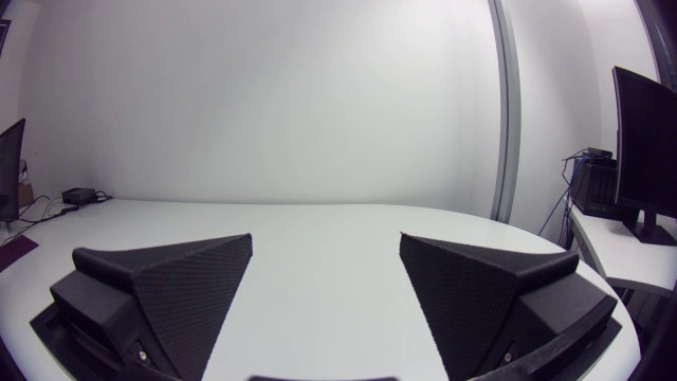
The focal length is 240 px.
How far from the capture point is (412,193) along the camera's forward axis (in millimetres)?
821

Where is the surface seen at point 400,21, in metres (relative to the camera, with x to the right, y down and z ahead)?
(0.243, -0.538, 0.676)

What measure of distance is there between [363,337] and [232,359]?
0.158 meters

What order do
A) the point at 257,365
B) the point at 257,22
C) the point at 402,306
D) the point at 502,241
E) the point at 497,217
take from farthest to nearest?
the point at 257,22, the point at 497,217, the point at 502,241, the point at 402,306, the point at 257,365

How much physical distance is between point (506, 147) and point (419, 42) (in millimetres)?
450

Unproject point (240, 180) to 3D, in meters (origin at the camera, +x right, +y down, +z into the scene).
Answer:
(-0.306, 0.007, 0.794)

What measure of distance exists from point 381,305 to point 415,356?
0.103 meters

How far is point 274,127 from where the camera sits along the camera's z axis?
0.755 metres

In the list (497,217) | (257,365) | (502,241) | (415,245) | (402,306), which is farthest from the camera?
(497,217)

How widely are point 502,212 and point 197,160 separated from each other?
1.024 m

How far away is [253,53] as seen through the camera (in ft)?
2.273

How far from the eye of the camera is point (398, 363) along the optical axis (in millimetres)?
200

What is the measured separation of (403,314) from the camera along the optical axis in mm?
281

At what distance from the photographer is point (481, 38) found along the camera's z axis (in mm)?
683

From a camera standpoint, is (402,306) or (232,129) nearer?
(402,306)

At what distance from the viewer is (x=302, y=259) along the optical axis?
434mm

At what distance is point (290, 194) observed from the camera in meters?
0.809

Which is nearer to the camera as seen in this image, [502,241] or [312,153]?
[502,241]

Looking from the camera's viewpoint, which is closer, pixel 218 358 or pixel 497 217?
pixel 218 358

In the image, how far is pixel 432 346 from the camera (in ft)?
0.708

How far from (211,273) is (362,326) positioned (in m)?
0.260

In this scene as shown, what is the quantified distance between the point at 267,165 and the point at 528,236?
2.667 feet

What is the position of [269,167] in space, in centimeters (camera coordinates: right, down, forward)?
(-20.1, -3.5, 78.6)
